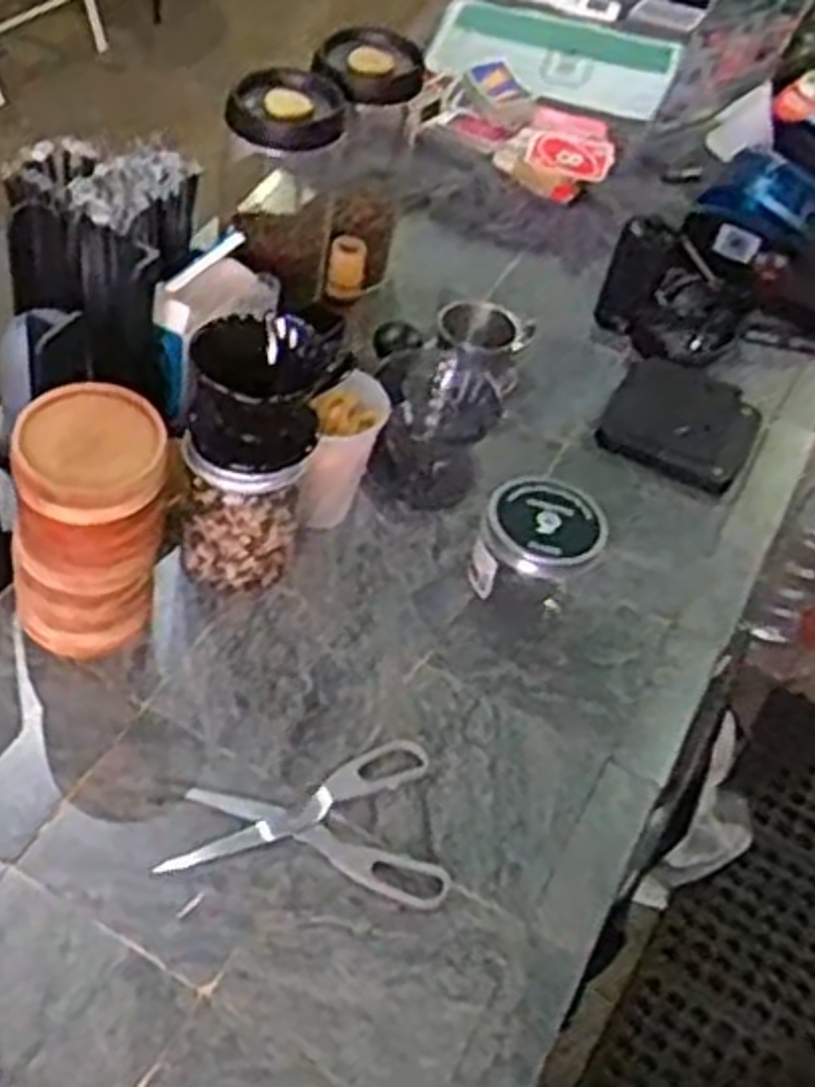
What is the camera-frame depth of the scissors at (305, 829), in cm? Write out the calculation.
Edges: (157, 865), (444, 902)
Actual span across the view ≈ 19.3 cm
Span in the image = √((444 - 157)² + (902 - 865)²) = 289 px
Focal length ≈ 1180 px
Distance from the camera = focal length · actual span / span in the image = 1180 · 19.3 / 289 = 78.8 cm
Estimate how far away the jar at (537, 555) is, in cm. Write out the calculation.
Edges: (471, 547), (606, 547)
Actual span across the view ≈ 10.4 cm
Span in the image = 606 - 471 = 135 px
Distance from the camera = focal length · actual span / span in the image = 1180 · 10.4 / 135 = 90.9 cm
